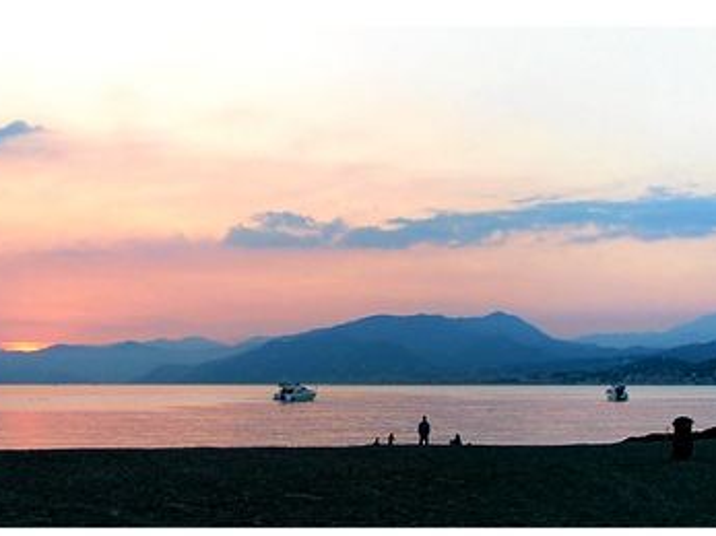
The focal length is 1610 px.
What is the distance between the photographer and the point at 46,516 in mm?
20400

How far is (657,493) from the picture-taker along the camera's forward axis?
22.5 m

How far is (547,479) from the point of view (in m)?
24.9

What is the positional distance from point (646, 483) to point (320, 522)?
6.46 meters

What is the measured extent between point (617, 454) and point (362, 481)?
812 centimetres

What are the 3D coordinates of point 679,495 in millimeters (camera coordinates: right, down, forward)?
(4464, 3163, 22174)

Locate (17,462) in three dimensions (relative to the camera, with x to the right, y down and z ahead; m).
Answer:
(-5.70, 3.27, 27.05)

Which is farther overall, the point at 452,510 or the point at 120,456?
the point at 120,456

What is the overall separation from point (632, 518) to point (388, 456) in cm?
986

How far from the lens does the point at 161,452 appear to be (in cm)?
2982

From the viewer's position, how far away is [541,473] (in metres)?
26.0

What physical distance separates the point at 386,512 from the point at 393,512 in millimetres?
80

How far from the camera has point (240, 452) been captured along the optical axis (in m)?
29.9

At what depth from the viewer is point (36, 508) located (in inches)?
834

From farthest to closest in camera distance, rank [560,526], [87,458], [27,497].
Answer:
[87,458] → [27,497] → [560,526]

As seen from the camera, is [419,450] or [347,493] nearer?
[347,493]

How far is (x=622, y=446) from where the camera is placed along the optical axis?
1355 inches

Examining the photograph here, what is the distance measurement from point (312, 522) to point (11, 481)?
21.2 ft

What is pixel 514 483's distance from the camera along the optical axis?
79.7ft

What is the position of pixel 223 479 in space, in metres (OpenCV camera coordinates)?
(-2.05, 3.23, 24.60)

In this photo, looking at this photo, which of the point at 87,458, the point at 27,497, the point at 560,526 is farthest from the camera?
the point at 87,458

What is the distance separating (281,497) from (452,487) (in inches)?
107

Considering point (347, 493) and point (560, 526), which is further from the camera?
point (347, 493)
